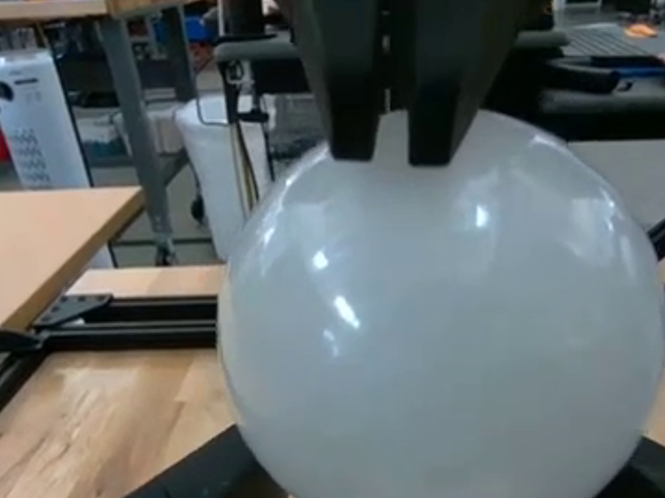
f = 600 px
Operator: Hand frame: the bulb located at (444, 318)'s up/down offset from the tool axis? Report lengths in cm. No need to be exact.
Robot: 4 up
